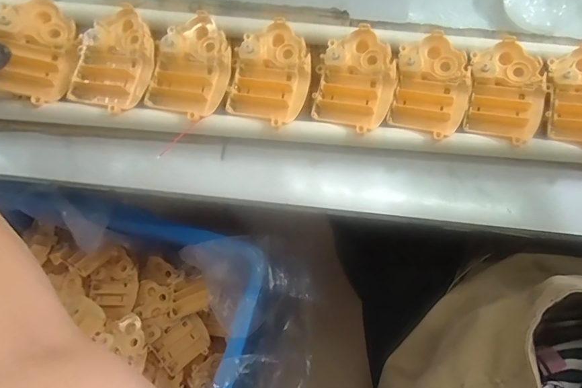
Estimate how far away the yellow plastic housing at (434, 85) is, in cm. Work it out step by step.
Edges: (437, 31), (437, 139)
Physical size ≈ 10.3 cm
Size in pixels = 139 − 31 = 108 px
Focal length ≈ 400 px
Depth = focal length × physical size ÷ size in pixels = 400 × 10.3 ÷ 108 = 38.1 cm
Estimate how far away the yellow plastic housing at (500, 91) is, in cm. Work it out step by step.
Edges: (512, 37), (512, 143)
Physical size ≈ 10.0 cm
Size in pixels = 143 − 37 = 106 px
Depth = focal length × physical size ÷ size in pixels = 400 × 10.0 ÷ 106 = 37.7 cm
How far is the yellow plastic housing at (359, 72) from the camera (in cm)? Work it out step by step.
Edges: (362, 23), (362, 133)
Physical size ≈ 10.3 cm
Size in pixels = 133 − 23 = 110 px
Depth = focal length × physical size ÷ size in pixels = 400 × 10.3 ÷ 110 = 37.5 cm
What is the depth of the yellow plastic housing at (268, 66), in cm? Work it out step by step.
Edges: (274, 20), (274, 126)
Physical size ≈ 10.0 cm
Size in pixels = 126 − 20 = 106 px
Depth = focal length × physical size ÷ size in pixels = 400 × 10.0 ÷ 106 = 37.7 cm
